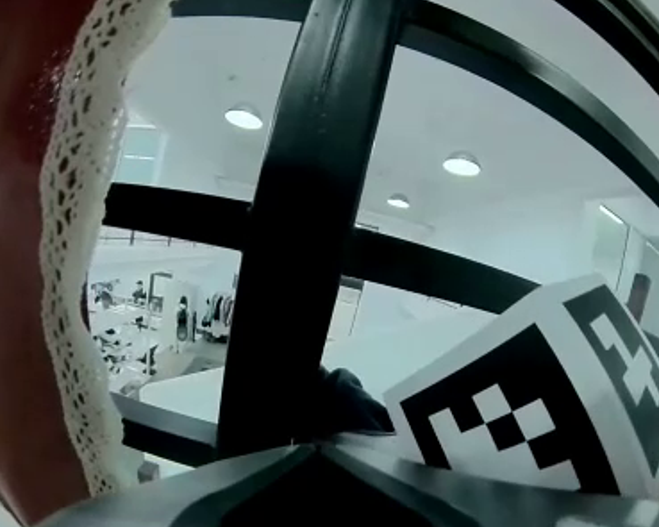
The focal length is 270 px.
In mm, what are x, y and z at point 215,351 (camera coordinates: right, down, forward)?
(-3259, 2416, 6996)

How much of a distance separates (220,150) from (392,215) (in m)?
4.734

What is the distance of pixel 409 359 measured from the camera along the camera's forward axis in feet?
5.669

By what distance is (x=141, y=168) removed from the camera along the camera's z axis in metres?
4.341

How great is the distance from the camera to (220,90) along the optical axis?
4114 millimetres

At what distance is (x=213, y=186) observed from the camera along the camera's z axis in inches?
277.73

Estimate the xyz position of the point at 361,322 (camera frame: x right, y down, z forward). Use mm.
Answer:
(992, 1766, 8043)

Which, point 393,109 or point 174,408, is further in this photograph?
point 393,109

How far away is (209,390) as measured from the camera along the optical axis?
1.670 metres

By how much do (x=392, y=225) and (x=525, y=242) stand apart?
4286 millimetres

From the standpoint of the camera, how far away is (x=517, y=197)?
3.995 m

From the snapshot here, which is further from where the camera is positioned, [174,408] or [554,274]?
[554,274]

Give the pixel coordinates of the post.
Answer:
(316, 133)

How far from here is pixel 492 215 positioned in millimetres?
4687

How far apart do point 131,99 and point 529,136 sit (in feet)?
18.994

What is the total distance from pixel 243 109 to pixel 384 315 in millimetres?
6574

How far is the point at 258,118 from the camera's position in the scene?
10.816ft

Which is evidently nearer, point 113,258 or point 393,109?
point 113,258
